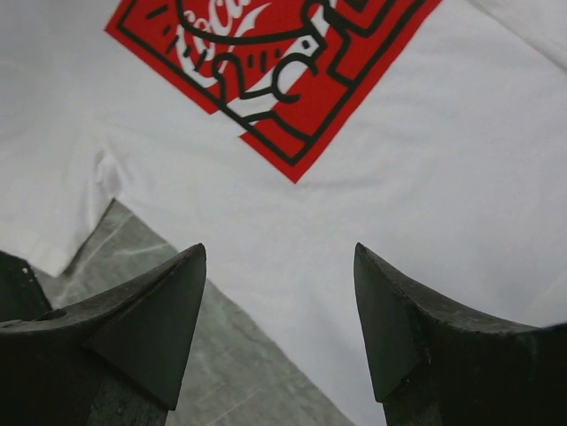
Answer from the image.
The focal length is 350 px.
How much left-right adjustment before the fingers are lined up with the t-shirt at pixel column 275, row 133 (centimeters)?
1.0 cm to the left
Tell me how much farther the gripper must advance to line up with the t-shirt at pixel column 275, row 133. (Unit: centimeters)
16.4 cm
